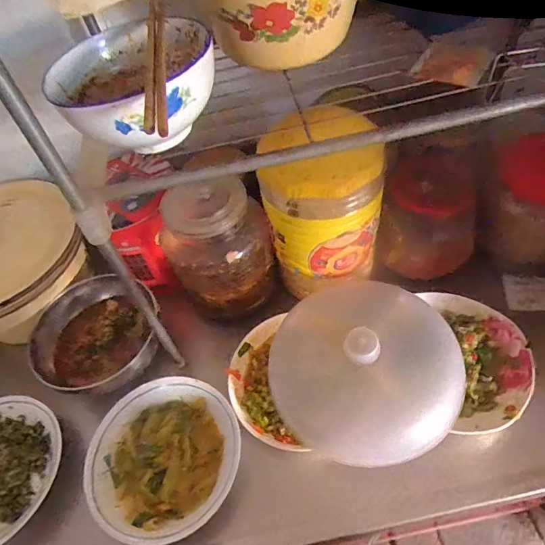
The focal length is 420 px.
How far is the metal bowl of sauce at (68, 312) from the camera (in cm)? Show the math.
Edges: (28, 343), (158, 343)
Physical size ≈ 17.7 cm
Size in pixels = 158 - 28 = 130 px
Distance = focal length × physical size / size in pixels = 420 × 17.7 / 130 = 57.2 cm
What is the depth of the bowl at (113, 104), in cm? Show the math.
Edges: (41, 85), (213, 85)
Physical size ≈ 14.9 cm
Size in pixels = 213 - 41 = 172 px
Distance = focal length × physical size / size in pixels = 420 × 14.9 / 172 = 36.4 cm
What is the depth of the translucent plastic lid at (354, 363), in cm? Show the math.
Edges: (268, 374), (465, 374)
Physical size ≈ 23.0 cm
Size in pixels = 465 - 268 = 197 px
Distance = focal length × physical size / size in pixels = 420 × 23.0 / 197 = 49.0 cm
